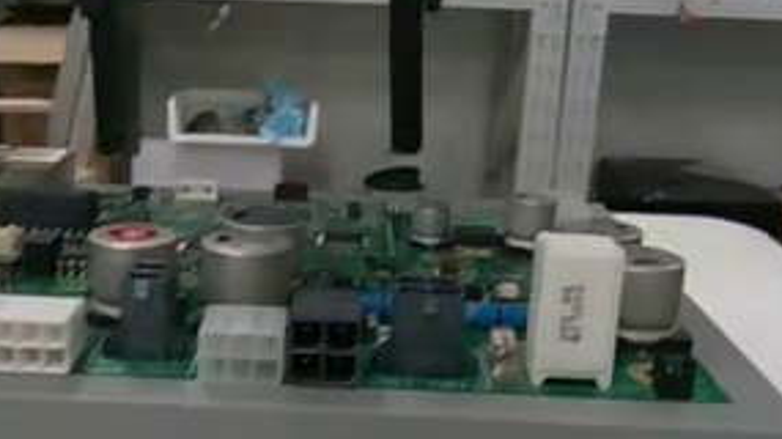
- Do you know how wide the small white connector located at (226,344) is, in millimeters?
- 15 millimetres
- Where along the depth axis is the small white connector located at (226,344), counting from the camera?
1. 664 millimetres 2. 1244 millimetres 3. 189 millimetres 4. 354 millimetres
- 3
